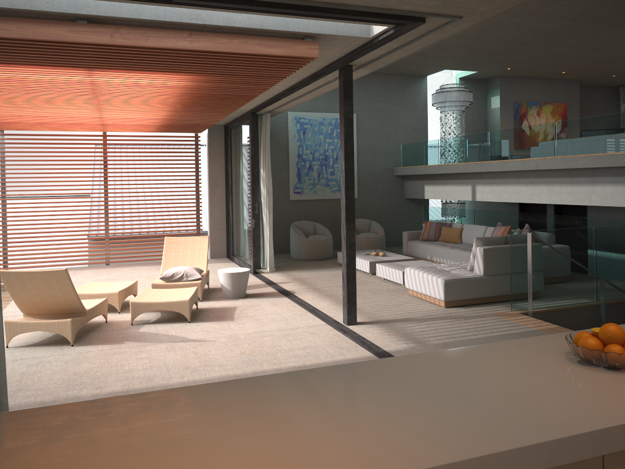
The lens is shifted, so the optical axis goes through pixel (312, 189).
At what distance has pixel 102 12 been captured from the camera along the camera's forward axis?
13.7ft

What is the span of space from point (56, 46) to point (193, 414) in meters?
3.66

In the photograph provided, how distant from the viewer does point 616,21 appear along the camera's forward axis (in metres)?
9.27

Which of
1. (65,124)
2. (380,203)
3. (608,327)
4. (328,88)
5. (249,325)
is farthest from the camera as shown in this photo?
(380,203)

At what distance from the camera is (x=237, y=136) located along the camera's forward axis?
10874 millimetres

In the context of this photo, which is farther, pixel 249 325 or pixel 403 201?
pixel 403 201

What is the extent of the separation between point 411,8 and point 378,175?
30.5 feet

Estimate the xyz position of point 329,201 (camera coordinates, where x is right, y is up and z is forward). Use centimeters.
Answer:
(42, -29, 1291)

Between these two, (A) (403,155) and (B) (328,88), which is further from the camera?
(A) (403,155)

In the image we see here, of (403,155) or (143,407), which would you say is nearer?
(143,407)

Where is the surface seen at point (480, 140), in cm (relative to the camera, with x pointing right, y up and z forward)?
(329, 95, 1056)

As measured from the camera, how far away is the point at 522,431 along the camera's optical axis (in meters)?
1.55

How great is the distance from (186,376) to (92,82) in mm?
3322

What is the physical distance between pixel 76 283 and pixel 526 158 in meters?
8.04

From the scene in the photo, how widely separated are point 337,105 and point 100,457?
39.1 feet

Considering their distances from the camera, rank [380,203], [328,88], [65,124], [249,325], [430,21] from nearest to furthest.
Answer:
[430,21] → [249,325] → [328,88] → [65,124] → [380,203]

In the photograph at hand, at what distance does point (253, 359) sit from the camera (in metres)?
5.06

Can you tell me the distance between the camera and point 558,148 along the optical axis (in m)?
8.70

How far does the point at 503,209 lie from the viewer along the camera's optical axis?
12.6 metres

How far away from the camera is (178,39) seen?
4.47 metres

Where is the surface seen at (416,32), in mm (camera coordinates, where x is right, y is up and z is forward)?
(928, 1400, 4809)

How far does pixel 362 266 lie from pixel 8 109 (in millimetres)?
6114

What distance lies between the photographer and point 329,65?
6.04m
